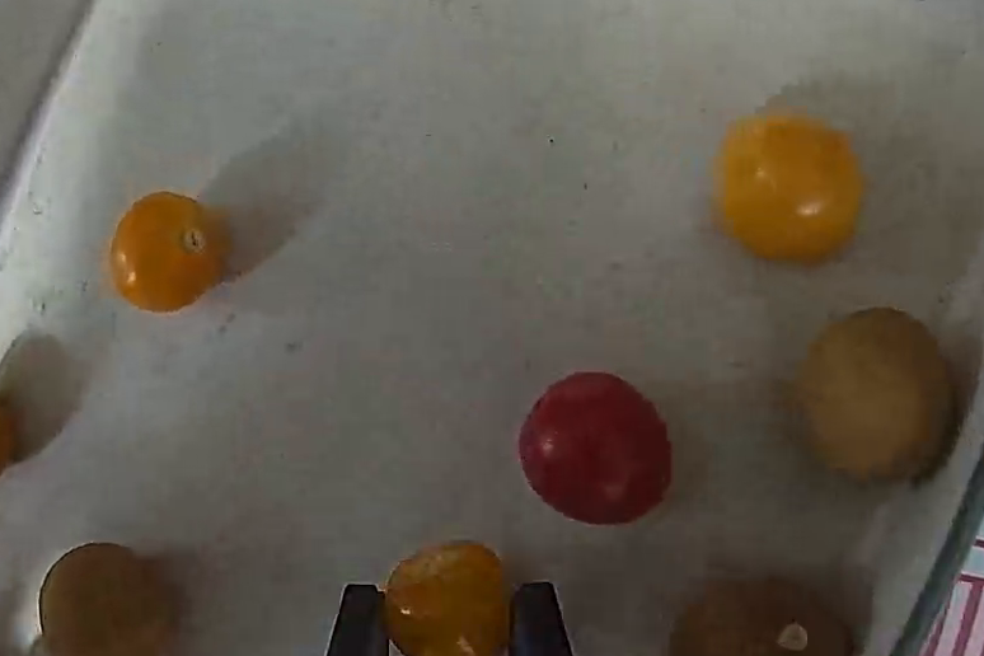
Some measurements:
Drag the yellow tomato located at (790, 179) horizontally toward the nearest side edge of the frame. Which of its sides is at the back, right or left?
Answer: left
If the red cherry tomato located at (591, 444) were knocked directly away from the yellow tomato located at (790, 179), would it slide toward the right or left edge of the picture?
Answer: left
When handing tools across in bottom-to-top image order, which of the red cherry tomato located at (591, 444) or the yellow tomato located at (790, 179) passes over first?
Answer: the red cherry tomato
